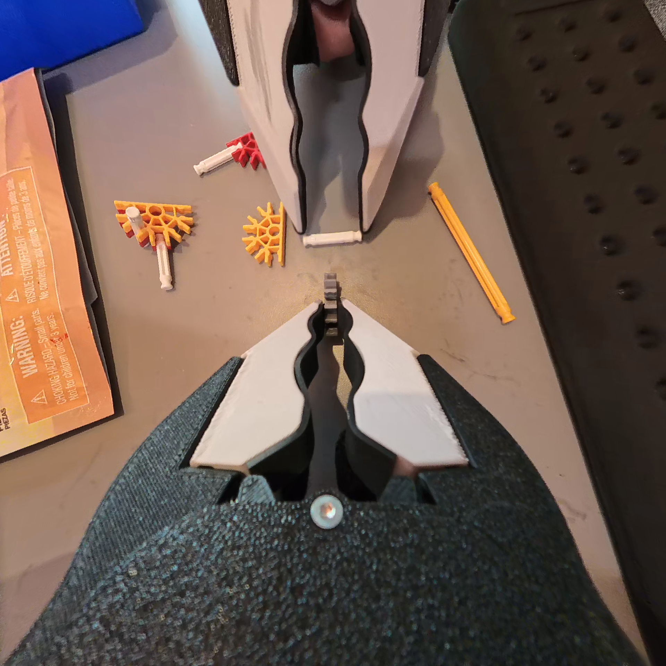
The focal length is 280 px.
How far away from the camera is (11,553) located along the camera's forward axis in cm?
14.4

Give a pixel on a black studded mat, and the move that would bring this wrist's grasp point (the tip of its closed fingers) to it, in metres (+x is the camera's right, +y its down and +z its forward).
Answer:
(576,180), offset (0.118, -0.058, -0.016)

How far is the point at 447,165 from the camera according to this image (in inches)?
6.47

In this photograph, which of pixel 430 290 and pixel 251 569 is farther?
pixel 430 290

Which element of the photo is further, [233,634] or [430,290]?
[430,290]

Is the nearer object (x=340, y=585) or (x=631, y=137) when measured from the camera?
(x=340, y=585)

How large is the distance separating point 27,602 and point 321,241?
0.237m

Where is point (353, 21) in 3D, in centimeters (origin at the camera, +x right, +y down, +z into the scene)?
(0.8, -11.8, 10.5)

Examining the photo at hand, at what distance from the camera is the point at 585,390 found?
126mm

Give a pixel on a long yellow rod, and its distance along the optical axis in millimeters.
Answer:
[470, 252], 148 millimeters

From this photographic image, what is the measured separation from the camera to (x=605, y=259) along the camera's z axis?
5.00 inches

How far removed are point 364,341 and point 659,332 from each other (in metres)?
0.128

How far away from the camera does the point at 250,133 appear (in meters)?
0.174

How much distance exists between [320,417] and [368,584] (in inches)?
4.04

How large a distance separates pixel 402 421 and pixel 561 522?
0.114 feet

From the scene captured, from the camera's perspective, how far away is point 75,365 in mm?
151

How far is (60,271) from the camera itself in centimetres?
15.8

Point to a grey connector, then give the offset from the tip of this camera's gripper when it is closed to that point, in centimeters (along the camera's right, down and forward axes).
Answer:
[331, 288], offset (-0.1, -0.7, -1.1)

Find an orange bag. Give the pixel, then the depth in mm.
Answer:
(43,270), 157 mm

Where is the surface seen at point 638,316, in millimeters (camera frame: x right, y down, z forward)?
(132, -7, 121)

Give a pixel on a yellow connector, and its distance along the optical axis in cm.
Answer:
(267,236), 15.9 cm

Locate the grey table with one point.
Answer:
(396, 324)

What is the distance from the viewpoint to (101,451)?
0.493 feet
